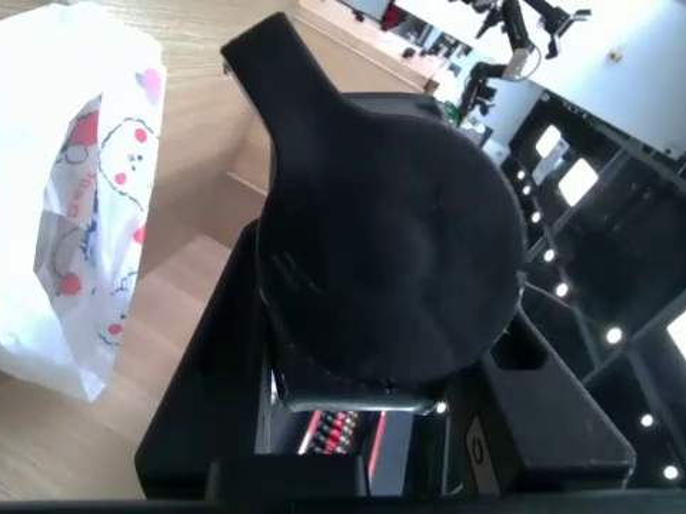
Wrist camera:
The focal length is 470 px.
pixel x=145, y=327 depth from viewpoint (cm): 63
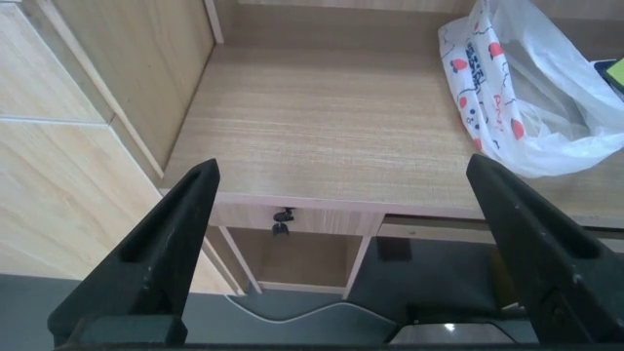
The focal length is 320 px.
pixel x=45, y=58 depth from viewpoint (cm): 27
